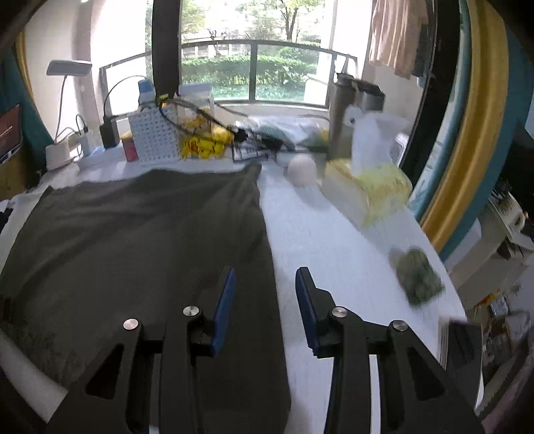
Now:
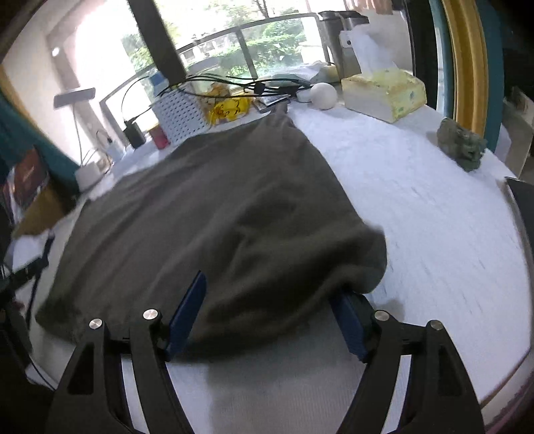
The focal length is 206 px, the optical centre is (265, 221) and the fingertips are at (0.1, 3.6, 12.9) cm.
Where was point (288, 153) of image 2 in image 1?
[239, 249]
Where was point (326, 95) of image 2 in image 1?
[304, 174]
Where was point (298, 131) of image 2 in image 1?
[259, 216]
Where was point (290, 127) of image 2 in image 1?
[253, 208]
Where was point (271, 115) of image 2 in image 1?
[241, 177]
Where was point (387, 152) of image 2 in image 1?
[341, 273]
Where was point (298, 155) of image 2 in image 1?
[248, 255]
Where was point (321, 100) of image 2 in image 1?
[298, 176]
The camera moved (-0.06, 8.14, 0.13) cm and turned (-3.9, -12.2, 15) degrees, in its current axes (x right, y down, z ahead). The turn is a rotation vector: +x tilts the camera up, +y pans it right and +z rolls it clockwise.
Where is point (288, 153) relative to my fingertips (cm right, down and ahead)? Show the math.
In image 1: (239, 249)
Lens distortion: small
Corrected for the turn = (239, 249) rotated by (3.9, 12.2, -15) degrees = (289, 235)
Disparity in y = 235 - 153 = 82 px
Pixels from centre = 235 - 221 = 14 px
Depth = (focal length × move down - pixels from centre × move ahead) / disparity = (206 × 8.14 - 14 × 0.13) / 82 = (1676.84 - 1.82) / 82 = 1675.02 / 82 = 20.4 cm
Right of the camera ≈ 2.3 cm
Down from the camera ≈ -7.1 cm
From the fingertips = (right, down, depth) - fingertips = (2.3, -7.1, 20.4) - (0.1, 3.6, 12.9) = (2.2, -10.7, 7.5) cm
If I closed now, would that point be between the fingertips? no
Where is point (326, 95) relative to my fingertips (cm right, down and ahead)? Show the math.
In image 1: (304, 174)
Lens distortion: too large to triangulate
Depth by eye ≈ 25.0 cm
Right of the camera ≈ 8.9 cm
Down from the camera ≈ -18.4 cm
From the fingertips = (right, down, depth) - fingertips = (8.9, -18.4, 25.0) - (0.1, 3.6, 12.9) = (8.8, -22.0, 12.1) cm
If I closed now, would that point be between the fingertips? no
